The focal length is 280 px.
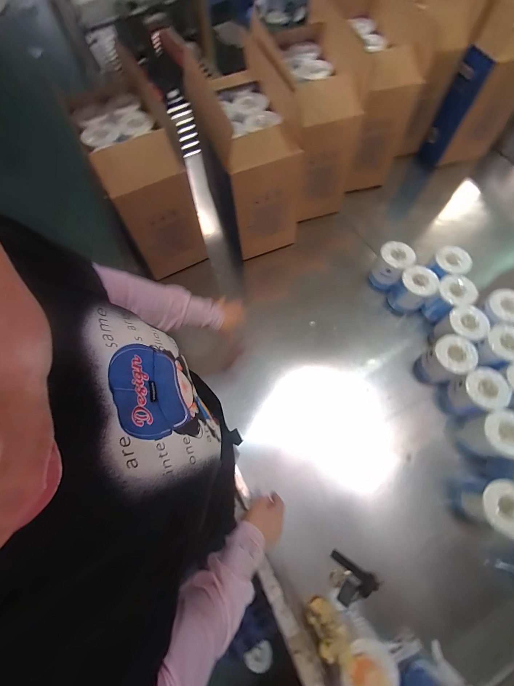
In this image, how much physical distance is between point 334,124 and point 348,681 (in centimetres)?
121.3

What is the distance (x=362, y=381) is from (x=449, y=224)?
87.1cm

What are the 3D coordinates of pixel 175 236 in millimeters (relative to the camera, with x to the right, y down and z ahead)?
(-242, -318, 830)

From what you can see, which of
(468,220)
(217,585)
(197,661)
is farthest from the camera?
(468,220)

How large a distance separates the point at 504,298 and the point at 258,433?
786 millimetres

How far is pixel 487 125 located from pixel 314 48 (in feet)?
2.654

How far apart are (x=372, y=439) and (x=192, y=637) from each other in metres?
0.607

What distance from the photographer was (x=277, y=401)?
86.6cm

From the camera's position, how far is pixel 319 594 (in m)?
0.616

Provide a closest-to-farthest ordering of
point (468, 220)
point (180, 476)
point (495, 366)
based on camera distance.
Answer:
point (180, 476) < point (495, 366) < point (468, 220)

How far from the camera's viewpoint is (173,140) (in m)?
0.710

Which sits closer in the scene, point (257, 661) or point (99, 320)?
point (99, 320)

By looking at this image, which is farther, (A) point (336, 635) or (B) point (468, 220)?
(B) point (468, 220)

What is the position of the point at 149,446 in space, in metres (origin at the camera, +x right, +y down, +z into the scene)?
(-0.096, 0.092, 0.250)

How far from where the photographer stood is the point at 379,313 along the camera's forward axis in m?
0.922

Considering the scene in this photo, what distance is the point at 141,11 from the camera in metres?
1.353

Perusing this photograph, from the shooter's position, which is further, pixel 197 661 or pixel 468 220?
pixel 468 220

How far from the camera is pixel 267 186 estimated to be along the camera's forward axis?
0.752 meters

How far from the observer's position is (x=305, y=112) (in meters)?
0.721

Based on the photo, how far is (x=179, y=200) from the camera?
758mm

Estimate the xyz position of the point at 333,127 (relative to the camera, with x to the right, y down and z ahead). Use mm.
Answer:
(205, -580, 751)

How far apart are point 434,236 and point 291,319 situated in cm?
62.9

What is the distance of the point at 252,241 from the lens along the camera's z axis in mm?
914
